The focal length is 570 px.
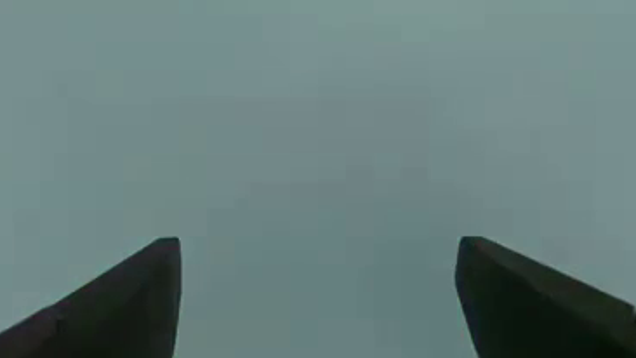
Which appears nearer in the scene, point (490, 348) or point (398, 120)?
point (490, 348)

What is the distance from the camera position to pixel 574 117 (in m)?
0.135

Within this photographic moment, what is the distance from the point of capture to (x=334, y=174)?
13.5 centimetres

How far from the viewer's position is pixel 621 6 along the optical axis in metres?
0.137

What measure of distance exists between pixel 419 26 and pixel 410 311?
67 mm

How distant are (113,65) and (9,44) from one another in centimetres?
2.9

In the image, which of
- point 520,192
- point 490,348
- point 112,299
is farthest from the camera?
point 520,192

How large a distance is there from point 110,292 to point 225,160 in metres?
0.062

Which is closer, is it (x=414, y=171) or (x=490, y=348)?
(x=490, y=348)

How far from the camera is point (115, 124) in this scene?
138 millimetres

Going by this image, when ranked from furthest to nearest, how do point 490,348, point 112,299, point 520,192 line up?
point 520,192 → point 490,348 → point 112,299

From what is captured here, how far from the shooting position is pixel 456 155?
0.443 ft

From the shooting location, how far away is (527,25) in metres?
0.135

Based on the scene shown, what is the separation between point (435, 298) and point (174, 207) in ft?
0.216

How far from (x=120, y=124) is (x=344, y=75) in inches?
2.25

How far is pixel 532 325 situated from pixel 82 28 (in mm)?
121

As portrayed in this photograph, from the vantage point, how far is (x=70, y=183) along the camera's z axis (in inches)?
5.45

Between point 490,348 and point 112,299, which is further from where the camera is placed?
point 490,348

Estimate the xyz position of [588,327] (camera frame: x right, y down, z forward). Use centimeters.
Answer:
(3.3, 1.8, 7.3)

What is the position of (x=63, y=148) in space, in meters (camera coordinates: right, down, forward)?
(-0.065, -0.008, 0.138)

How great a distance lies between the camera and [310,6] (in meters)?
0.137

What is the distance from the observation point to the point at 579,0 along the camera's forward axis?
5.36 inches

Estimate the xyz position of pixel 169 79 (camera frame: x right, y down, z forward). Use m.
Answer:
(-0.037, -0.025, 0.138)
